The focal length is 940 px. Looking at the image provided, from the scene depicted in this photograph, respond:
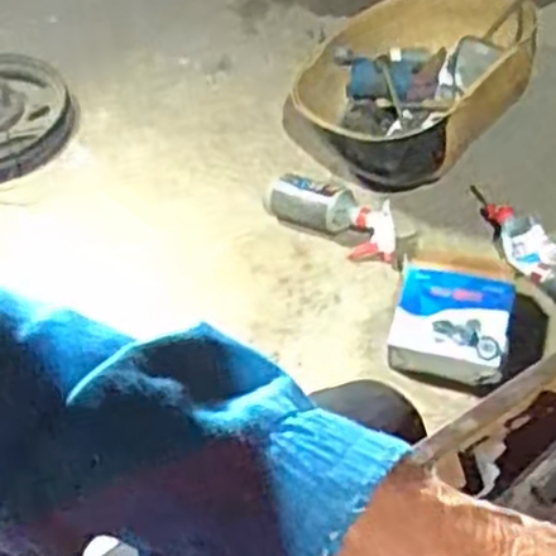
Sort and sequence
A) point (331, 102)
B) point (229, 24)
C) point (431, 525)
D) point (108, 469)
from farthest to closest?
point (229, 24) > point (331, 102) > point (108, 469) > point (431, 525)

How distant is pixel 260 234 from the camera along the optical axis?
57.84 inches

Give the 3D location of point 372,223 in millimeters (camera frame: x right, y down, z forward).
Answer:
(142, -83, 1416)

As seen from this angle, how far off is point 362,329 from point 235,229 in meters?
0.26

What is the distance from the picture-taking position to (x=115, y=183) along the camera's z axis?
1527 millimetres

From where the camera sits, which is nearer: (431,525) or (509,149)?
(431,525)

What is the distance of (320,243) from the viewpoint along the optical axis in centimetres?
144.1

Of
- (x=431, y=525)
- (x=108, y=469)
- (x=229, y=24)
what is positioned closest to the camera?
(x=431, y=525)

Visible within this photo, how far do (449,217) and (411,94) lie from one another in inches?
8.52

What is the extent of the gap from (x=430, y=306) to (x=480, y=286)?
78 millimetres

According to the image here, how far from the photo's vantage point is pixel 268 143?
5.106 feet

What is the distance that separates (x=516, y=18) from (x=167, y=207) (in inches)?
24.96

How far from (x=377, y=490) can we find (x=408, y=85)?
4.396ft

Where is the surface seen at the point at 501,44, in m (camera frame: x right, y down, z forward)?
(0.362, -0.378, 1.523)

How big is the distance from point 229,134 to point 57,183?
0.952ft

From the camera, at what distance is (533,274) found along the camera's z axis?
1354 mm

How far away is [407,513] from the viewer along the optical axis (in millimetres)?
299

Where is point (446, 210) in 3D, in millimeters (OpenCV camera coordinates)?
(272, -109, 1510)

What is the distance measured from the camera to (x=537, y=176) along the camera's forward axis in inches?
58.66

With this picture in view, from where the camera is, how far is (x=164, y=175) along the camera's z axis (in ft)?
5.02

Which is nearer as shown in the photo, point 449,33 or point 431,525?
point 431,525

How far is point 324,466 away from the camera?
303mm

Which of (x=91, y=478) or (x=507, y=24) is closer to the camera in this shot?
(x=91, y=478)
